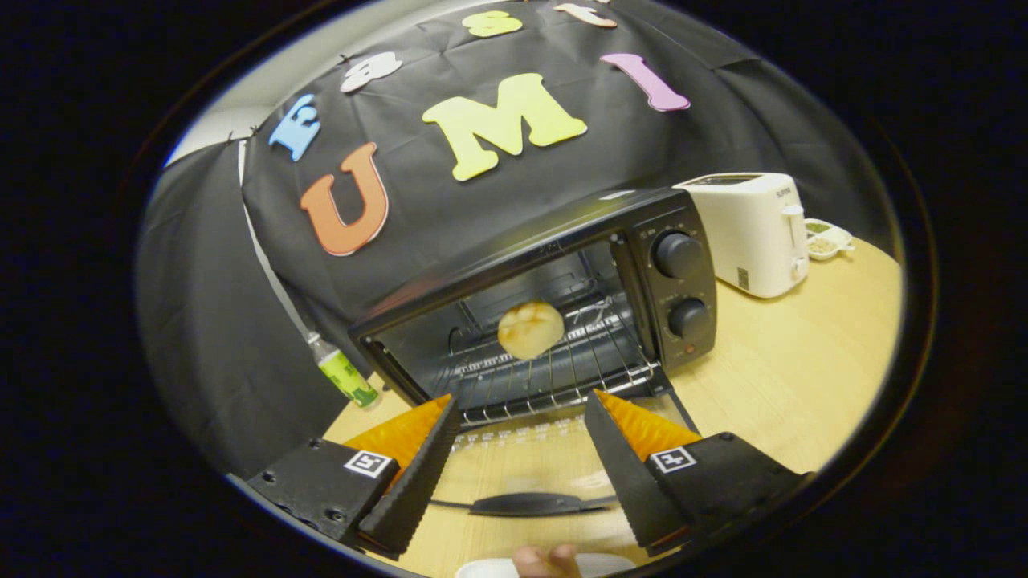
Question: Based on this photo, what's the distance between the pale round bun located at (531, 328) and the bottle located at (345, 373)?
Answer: 0.356 m

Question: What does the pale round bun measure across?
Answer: 0.065 m

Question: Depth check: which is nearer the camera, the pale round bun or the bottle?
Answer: the pale round bun

